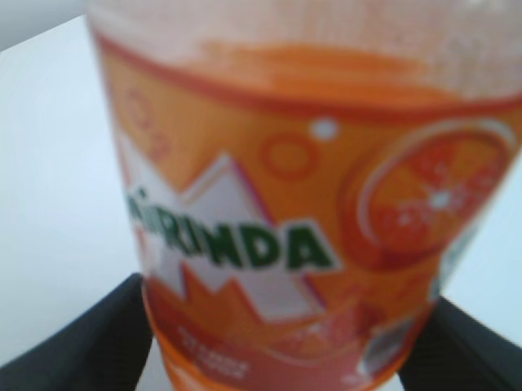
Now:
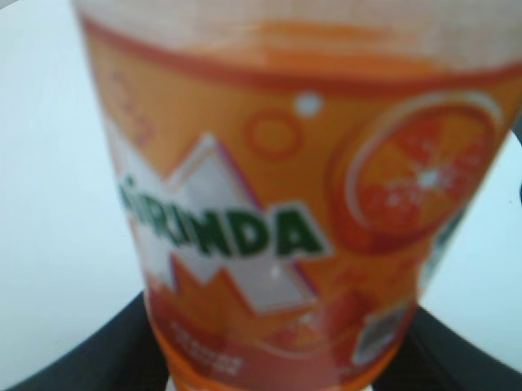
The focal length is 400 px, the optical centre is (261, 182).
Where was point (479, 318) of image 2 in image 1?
out of view
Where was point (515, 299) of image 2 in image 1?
out of view
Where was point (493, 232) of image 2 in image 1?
out of view
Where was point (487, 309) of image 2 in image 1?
out of view
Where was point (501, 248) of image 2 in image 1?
out of view
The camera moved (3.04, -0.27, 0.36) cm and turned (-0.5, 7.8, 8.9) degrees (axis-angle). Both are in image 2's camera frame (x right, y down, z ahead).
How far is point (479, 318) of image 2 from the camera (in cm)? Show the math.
Match in image 1: out of view, so can't triangulate
Depth by eye ≈ 20.6 cm
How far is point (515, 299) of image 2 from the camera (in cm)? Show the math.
Match in image 1: out of view, so can't triangulate
Depth by eye ≈ 21.5 cm
